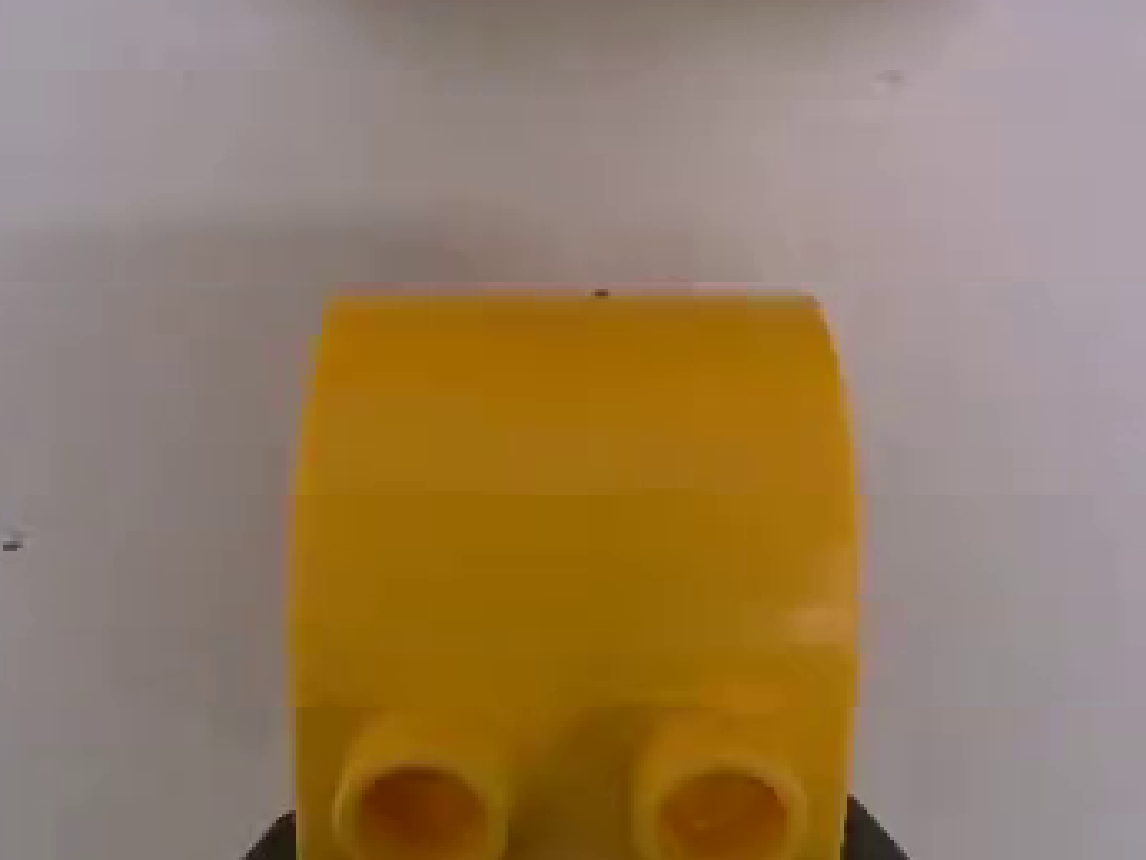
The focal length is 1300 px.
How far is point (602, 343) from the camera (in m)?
0.082
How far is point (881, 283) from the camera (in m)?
0.107
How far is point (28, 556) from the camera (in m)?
0.111
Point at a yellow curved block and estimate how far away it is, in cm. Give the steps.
Location: (576, 513)
Opposite edges: (297, 728), (848, 728)
Size in the image = 848 - 297 = 551 px
True size ~ 3.3 cm
Distance = focal length * true size / size in the image = 1300 * 3.3 / 551 = 7.8 cm
